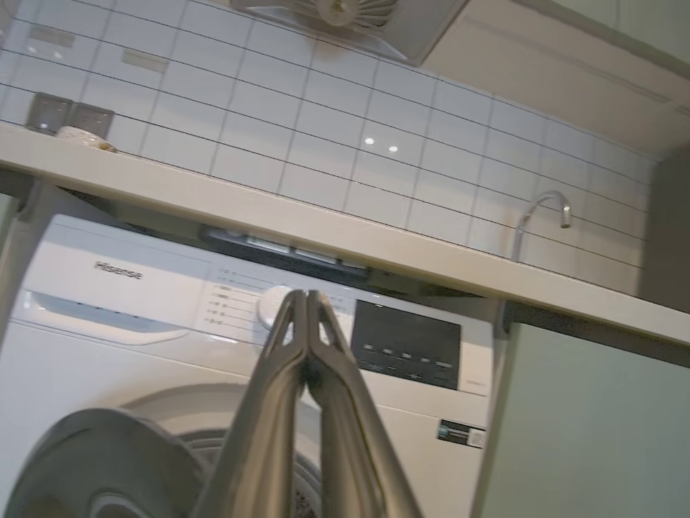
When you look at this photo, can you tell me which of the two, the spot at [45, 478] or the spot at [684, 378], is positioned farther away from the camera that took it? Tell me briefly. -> I'd go with the spot at [684, 378].
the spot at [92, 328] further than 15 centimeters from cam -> yes
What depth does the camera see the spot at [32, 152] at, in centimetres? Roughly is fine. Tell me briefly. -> Looks like 34 centimeters.
